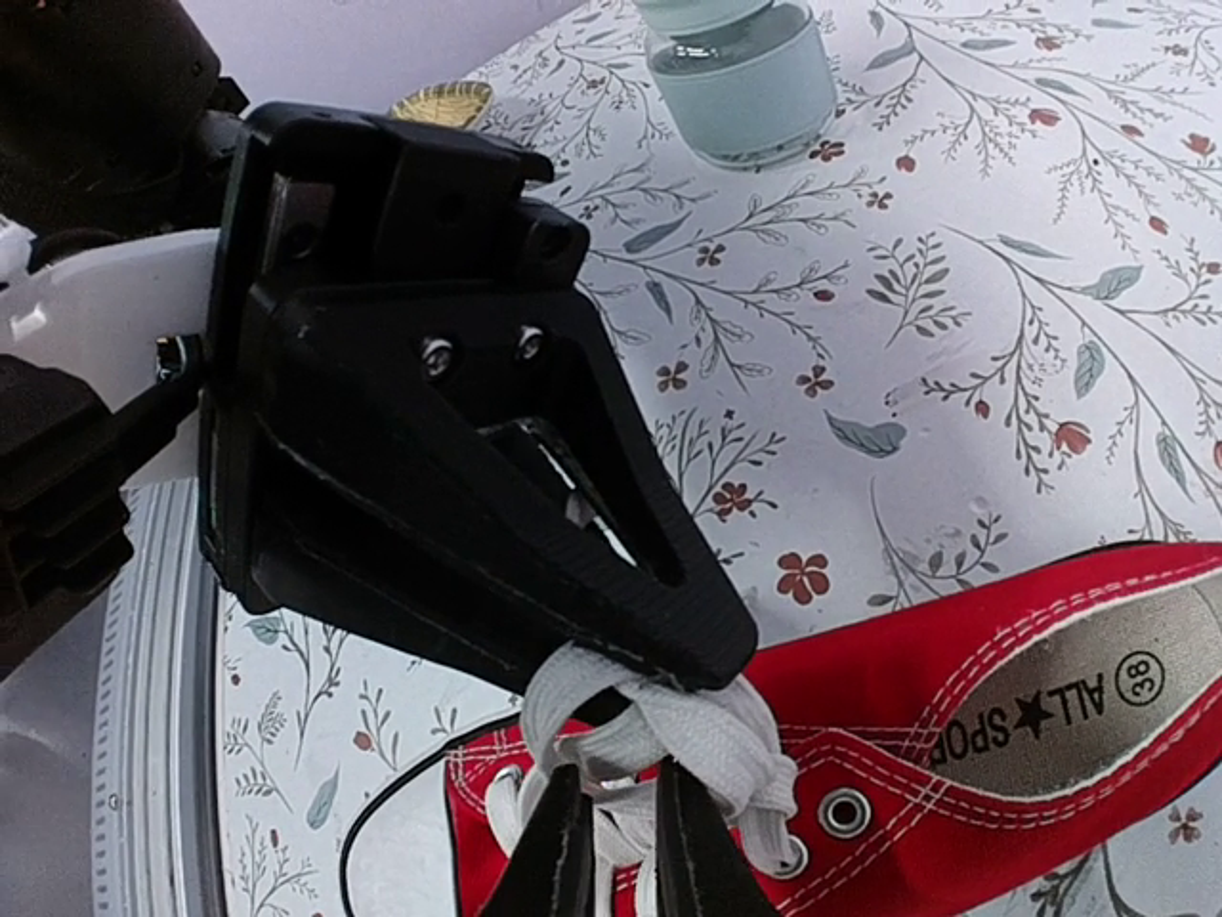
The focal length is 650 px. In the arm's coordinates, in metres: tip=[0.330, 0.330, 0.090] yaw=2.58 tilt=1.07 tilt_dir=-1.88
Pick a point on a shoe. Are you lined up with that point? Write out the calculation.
Shoe: at (978, 734)
Going straight down, the gripper lands at: (622, 787)
Offset right in the image: about 0.061 m
Offset up in the image: about 0.005 m
Image right, in the arm's axes = (cos(yaw), sin(yaw)) = (cos(2.58), sin(2.58)) = (-0.846, 0.533)
Image up, in the arm's axes = (-sin(yaw), cos(yaw)) = (-0.533, -0.846)
Move = offset right * image right + offset up * image up = 0.061 * (-0.846, 0.533) + 0.005 * (-0.533, -0.846) = (-0.054, 0.028) m
Goal = tip + move = (0.330, 0.330) + (-0.054, 0.028) = (0.276, 0.358) m
Distance to move = sqrt((-0.054)^2 + 0.028^2) = 0.061 m
Lined up (within 0.02 m)? 0.061 >= 0.02, so no
